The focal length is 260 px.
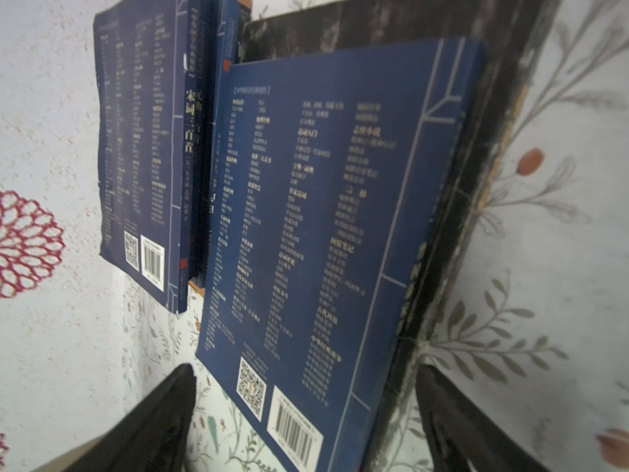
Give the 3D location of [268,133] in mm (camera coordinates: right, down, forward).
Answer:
(-23, -47, 129)

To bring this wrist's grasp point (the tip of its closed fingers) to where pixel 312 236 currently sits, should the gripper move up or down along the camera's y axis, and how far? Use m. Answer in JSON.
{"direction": "up", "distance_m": 0.049}

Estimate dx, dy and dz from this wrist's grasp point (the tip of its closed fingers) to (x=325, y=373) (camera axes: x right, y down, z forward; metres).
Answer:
(0.007, 0.007, 0.020)

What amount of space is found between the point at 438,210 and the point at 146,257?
193 millimetres

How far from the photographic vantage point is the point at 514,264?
0.090 m

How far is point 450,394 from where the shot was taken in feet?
0.270

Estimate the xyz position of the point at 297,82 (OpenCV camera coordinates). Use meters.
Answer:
(-0.008, -0.064, 0.115)

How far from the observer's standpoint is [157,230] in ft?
0.572

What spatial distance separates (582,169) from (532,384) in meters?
0.064

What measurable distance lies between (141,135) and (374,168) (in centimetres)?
16.5

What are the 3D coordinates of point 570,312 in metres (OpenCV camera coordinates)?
(0.077, 0.021, 0.082)

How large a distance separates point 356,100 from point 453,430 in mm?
105

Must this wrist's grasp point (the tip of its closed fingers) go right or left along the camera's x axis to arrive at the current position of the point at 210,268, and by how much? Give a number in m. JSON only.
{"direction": "left", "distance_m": 0.069}

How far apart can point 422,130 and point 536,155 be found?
0.036 m

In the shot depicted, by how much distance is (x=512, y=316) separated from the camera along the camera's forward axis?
9.1 cm

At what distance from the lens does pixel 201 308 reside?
261 mm

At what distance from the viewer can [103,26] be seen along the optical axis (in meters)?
0.192

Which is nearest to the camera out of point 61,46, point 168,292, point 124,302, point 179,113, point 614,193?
point 614,193

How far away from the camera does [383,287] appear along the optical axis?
9.6 cm

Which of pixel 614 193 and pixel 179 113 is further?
pixel 179 113

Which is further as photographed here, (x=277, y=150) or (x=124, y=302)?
(x=124, y=302)

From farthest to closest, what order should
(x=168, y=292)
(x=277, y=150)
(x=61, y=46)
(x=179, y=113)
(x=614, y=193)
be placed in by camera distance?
(x=61, y=46)
(x=168, y=292)
(x=179, y=113)
(x=277, y=150)
(x=614, y=193)

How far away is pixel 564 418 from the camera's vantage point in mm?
85

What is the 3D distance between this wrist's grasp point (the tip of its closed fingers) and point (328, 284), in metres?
0.035

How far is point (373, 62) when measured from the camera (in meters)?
0.092

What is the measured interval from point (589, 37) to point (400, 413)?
0.459 feet

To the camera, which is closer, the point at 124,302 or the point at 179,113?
the point at 179,113
